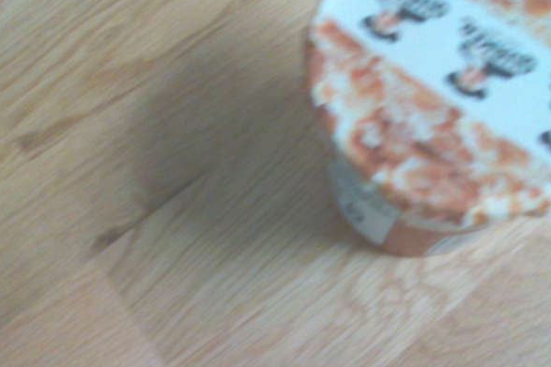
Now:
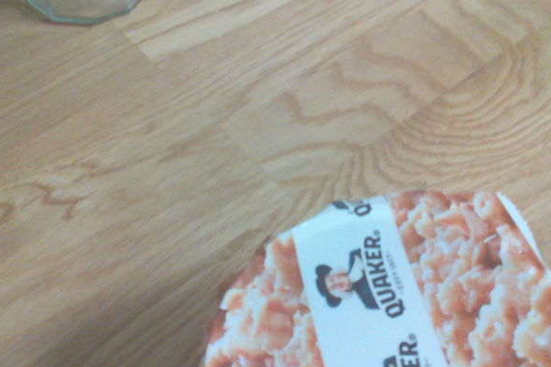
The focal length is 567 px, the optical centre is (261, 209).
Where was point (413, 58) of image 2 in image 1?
out of view
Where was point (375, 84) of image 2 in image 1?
out of view
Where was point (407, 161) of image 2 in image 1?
out of view
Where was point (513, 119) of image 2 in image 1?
out of view
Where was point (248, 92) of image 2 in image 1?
out of view
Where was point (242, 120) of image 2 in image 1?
out of view
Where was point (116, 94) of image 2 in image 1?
out of view
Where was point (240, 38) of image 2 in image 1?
out of view
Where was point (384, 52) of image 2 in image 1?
out of view
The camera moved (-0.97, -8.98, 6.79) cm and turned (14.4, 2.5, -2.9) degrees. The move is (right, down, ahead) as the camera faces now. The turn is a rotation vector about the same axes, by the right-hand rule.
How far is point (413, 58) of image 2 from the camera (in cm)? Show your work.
In image 1: out of view, so can't triangulate
Estimated depth: about 32.3 cm
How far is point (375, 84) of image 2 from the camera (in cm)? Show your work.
In image 1: out of view, so can't triangulate
Estimated depth: about 31.0 cm
